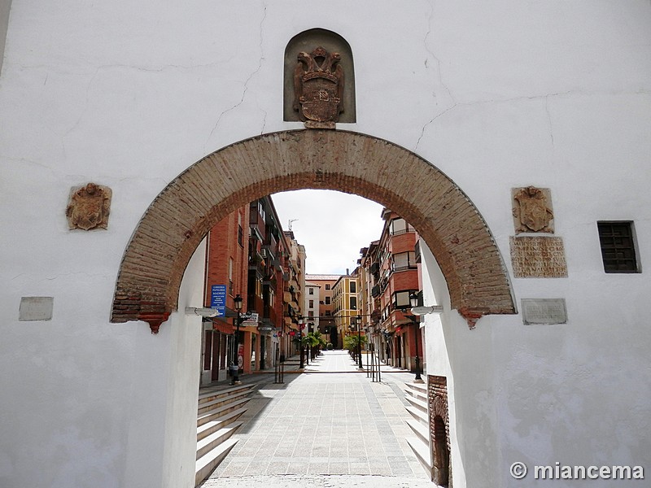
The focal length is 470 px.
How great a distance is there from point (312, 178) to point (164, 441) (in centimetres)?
268

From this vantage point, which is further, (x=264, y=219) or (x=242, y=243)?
(x=264, y=219)

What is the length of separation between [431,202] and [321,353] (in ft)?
198

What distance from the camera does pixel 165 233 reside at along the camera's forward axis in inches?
167

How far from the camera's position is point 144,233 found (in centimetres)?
418

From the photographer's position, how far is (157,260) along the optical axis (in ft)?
13.7

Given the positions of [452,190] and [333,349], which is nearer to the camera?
[452,190]

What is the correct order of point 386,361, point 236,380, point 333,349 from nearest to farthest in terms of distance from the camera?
point 236,380, point 386,361, point 333,349

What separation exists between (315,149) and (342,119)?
42 cm

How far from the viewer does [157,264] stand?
4180 millimetres

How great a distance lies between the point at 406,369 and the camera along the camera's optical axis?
2475cm

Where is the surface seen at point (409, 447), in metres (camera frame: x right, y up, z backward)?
(1.30, -3.13, -7.30)

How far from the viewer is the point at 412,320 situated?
861 inches

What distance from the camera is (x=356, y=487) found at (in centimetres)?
546

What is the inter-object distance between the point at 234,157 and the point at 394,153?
4.89ft

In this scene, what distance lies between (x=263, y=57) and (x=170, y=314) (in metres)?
2.62

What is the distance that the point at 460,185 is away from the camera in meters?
4.39

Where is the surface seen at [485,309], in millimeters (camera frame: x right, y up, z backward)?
(1394, -571, -4137)

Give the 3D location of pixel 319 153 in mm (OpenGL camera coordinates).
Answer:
(-58, 862, -4508)

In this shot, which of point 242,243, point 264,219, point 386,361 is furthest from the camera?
point 386,361

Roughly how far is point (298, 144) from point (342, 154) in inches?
17.1

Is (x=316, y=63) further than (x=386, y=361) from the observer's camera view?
No

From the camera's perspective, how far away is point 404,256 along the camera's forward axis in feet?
77.7
